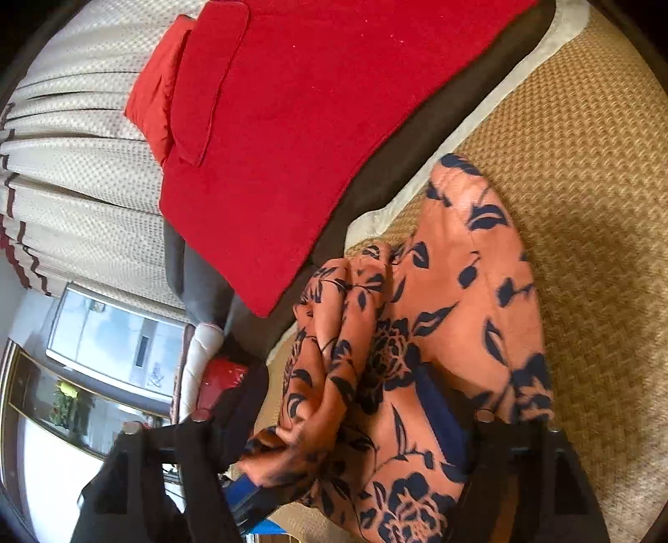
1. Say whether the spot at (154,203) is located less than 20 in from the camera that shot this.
Nope
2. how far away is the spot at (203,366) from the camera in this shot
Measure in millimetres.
Roughly 729 mm
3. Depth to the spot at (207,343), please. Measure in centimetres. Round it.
Roughly 74 cm
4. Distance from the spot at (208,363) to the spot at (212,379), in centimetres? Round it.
Roughly 6 cm
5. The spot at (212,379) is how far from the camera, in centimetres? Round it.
Roughly 75 cm
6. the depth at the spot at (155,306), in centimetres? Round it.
Roughly 128 cm
